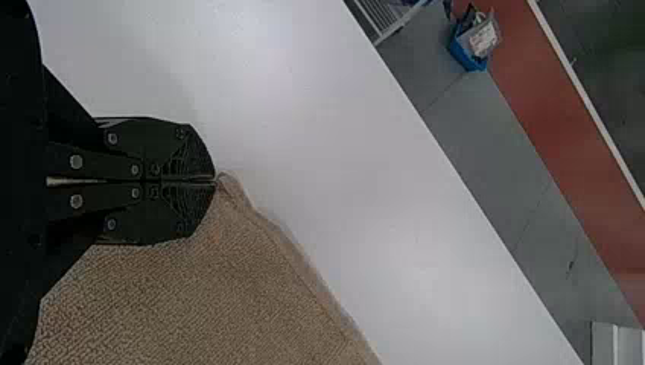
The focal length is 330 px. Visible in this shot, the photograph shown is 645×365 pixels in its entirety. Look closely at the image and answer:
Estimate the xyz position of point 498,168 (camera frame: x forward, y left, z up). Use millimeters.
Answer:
(1655, -886, 66)

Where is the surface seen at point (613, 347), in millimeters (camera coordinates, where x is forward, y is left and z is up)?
(1715, -1525, -874)

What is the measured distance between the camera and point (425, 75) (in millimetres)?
1525

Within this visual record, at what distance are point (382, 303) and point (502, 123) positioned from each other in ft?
5.91

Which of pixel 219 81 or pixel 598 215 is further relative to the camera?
pixel 598 215

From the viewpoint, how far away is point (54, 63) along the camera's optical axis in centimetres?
17.6

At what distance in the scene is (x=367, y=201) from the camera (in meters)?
0.25

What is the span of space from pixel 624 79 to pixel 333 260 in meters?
3.56

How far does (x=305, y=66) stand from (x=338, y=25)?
5.5cm

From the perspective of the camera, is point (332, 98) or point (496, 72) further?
point (496, 72)

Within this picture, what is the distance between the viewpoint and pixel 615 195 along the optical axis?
220.2cm

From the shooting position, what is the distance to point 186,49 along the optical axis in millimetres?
210

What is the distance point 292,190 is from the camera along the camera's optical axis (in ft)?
0.74

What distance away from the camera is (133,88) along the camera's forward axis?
0.19 meters

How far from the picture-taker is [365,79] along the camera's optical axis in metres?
0.28

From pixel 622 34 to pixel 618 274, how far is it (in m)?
2.15

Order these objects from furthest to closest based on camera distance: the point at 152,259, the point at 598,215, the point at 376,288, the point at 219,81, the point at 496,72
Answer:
the point at 598,215 > the point at 496,72 > the point at 376,288 > the point at 219,81 > the point at 152,259

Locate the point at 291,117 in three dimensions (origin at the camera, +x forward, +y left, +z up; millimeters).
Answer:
(236, 22, 45)

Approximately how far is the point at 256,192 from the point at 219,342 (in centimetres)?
9.2

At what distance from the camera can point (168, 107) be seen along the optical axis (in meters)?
0.20

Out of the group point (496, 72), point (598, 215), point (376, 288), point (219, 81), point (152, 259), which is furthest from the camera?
point (598, 215)

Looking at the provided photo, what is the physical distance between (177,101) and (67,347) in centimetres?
14.2

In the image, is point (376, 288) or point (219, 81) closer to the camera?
point (219, 81)
